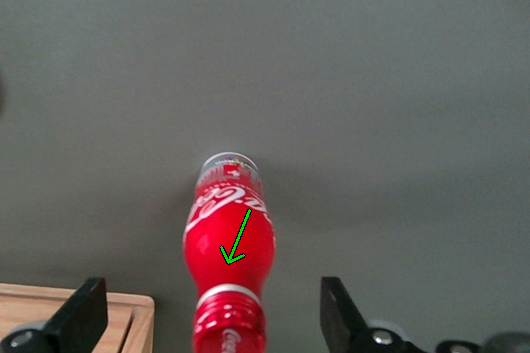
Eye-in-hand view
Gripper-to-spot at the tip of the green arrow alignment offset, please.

right: 0.8 cm, up: 0.7 cm

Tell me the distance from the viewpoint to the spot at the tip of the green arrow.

16.0 cm

